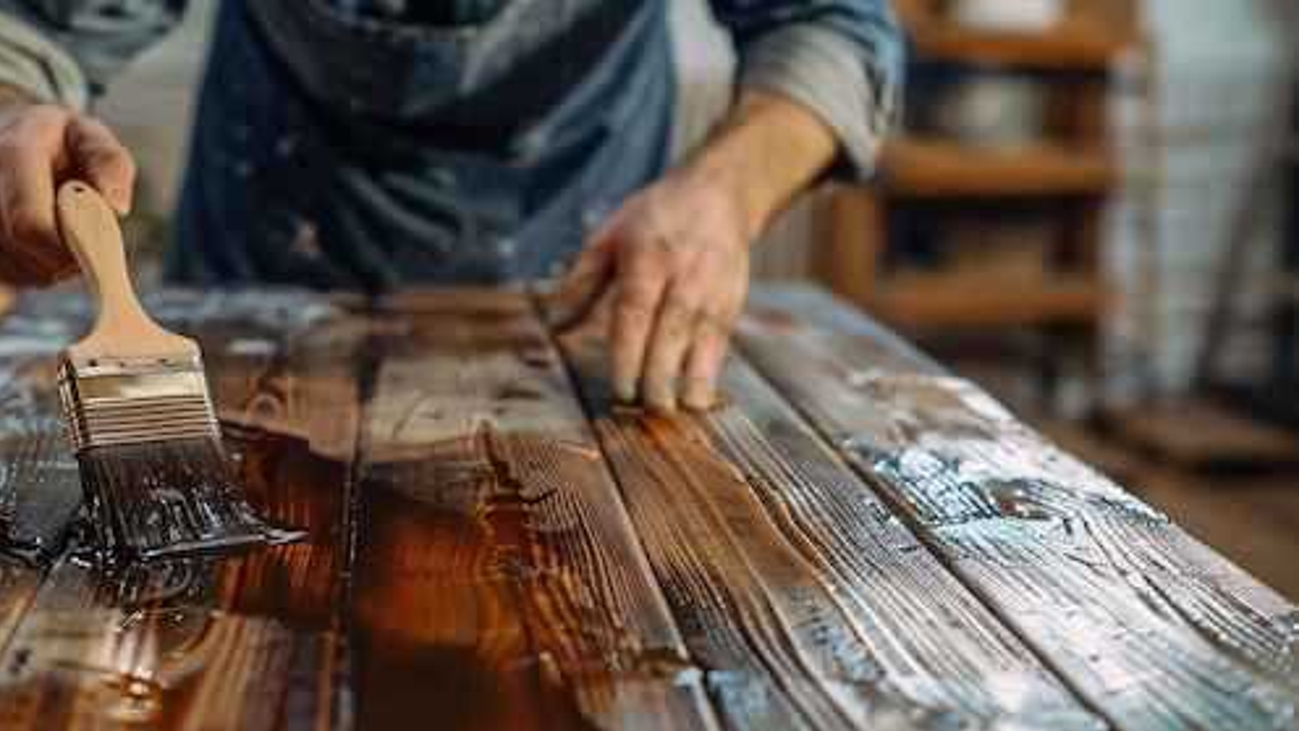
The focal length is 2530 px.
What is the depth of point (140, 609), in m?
0.981
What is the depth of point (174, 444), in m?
1.090
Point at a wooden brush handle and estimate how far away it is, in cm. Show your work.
Pixel: (108, 279)
Edge pixels: (69, 182), (137, 352)
Apparent size = √((137 - 69)² + (352 - 182)²) = 183 px
True size ≈ 8.1 cm
Distance from the camera = focal length × true size / apparent size = 2530 × 8.1 / 183 = 112.0 cm
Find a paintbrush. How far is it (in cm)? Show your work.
Pixel: (145, 412)
Edge pixels: (64, 184), (192, 551)
Apparent size = √((192 - 64)² + (551 - 184)²) = 389 px
True size ≈ 16.7 cm
Distance from the camera = focal length × true size / apparent size = 2530 × 16.7 / 389 = 108.6 cm
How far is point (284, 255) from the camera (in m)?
1.652
